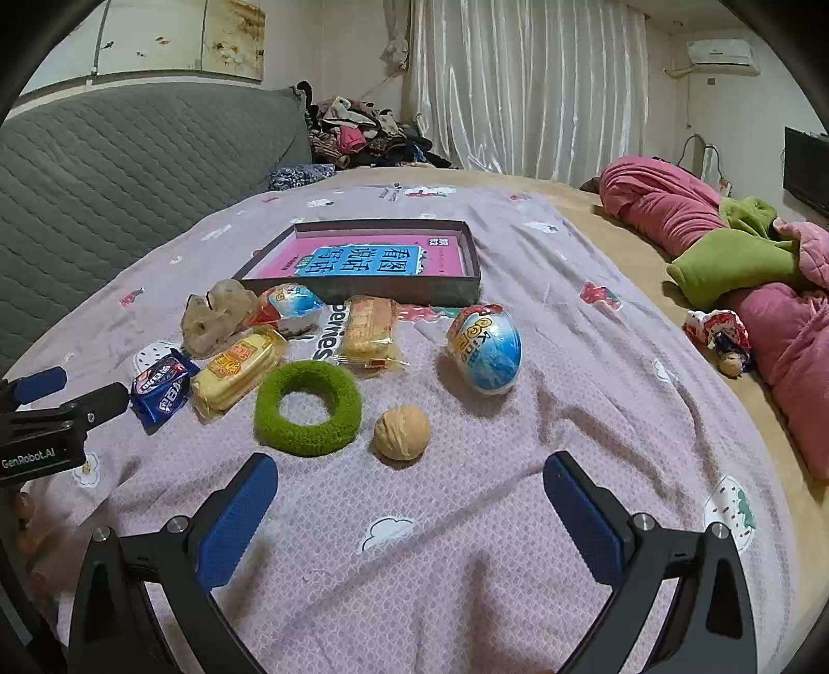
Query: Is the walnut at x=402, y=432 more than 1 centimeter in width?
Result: yes
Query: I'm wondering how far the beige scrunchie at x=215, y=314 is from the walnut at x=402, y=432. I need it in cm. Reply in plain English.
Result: The distance from the walnut at x=402, y=432 to the beige scrunchie at x=215, y=314 is 22.9 centimeters.
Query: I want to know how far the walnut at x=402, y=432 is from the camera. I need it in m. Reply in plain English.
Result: The range from the camera to the walnut at x=402, y=432 is 0.170 meters.
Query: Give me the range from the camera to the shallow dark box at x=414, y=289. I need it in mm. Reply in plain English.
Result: The camera sees the shallow dark box at x=414, y=289 at a depth of 337 millimeters.
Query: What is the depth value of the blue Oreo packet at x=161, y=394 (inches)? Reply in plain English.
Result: Looking through the camera, the blue Oreo packet at x=161, y=394 is about 7.8 inches away.
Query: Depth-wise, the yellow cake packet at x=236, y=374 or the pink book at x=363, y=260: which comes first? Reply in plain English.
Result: For the yellow cake packet at x=236, y=374 versus the pink book at x=363, y=260, closer to the camera is the yellow cake packet.
